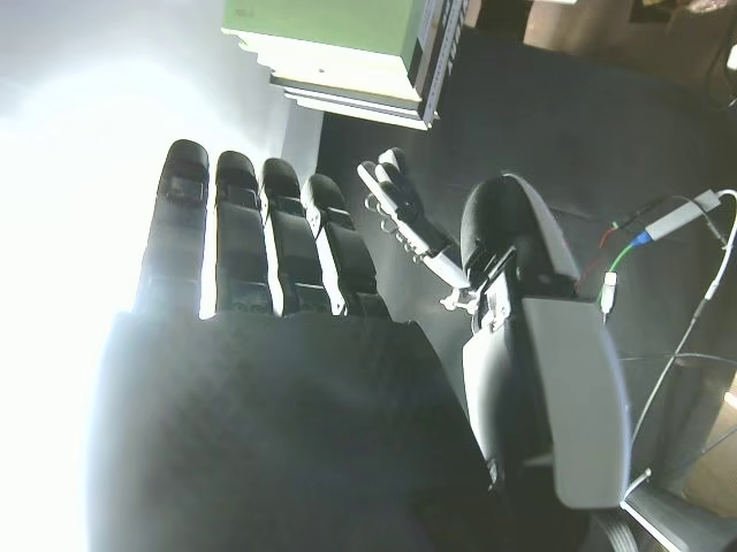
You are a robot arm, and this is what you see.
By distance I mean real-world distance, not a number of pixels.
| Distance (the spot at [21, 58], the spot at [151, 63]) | 4.9 in |
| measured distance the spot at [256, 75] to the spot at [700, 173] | 36.1 in |
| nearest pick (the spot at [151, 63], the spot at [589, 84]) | the spot at [151, 63] |
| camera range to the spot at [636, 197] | 32.7 in |
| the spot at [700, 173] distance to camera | 31.9 in |
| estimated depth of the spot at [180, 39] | 17.3 in |
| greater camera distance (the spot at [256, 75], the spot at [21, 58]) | the spot at [256, 75] |
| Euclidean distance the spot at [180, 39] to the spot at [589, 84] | 31.7 in |
